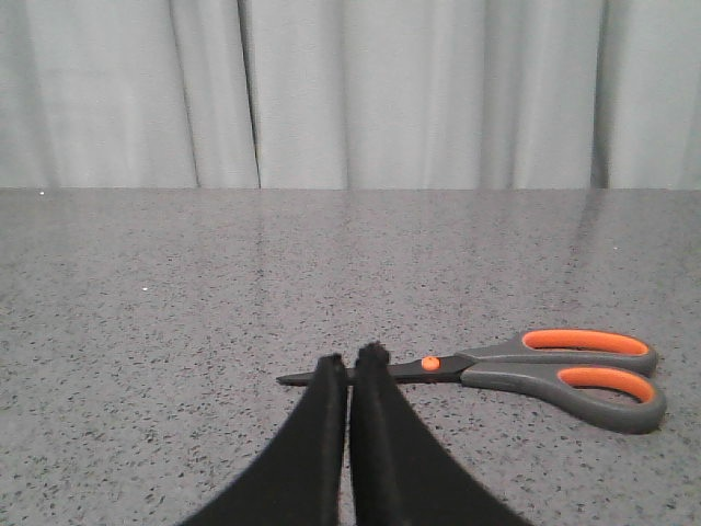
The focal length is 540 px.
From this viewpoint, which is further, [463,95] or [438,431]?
[463,95]

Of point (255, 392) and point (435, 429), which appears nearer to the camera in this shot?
point (435, 429)

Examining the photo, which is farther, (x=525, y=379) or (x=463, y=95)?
(x=463, y=95)

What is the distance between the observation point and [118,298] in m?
0.38

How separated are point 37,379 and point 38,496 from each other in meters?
0.09

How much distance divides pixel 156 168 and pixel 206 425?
445 mm

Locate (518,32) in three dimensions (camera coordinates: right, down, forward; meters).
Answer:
(0.182, -0.228, 0.594)

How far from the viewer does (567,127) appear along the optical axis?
0.62 metres

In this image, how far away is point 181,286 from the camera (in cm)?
39.4

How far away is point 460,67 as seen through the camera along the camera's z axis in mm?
587

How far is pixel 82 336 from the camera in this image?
0.33 m

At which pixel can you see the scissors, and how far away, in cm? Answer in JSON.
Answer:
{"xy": [516, 372], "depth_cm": 27.8}

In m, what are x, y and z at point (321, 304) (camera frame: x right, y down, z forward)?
(-0.020, 0.043, 0.368)

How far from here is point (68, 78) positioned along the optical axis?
1.953ft

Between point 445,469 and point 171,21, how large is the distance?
612 millimetres

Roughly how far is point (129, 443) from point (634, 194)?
0.59 m

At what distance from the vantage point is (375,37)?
1.958ft

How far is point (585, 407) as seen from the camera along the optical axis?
0.837 ft
